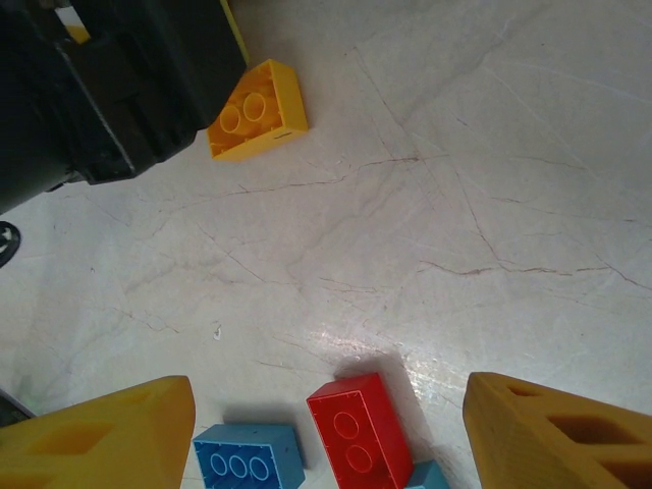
<question>If the image is covered over from the top downward, is the yellow lego at (263, 114) hidden before the blue lego at (238, 455)?</question>
<answer>yes</answer>
<question>If a robot sorting these two by position mixed up its rule and ordered them right-to-left instead of left-to-right, which comes first, the blue lego at (238, 455) or the red lego at (351, 410)?</question>
<answer>the red lego</answer>
<question>Drawing a vertical line through the red lego at (351, 410), how many of the blue lego at (238, 455) and the red lego at (351, 410) lie strictly to its left in the picture: one or none?</question>
<answer>one</answer>
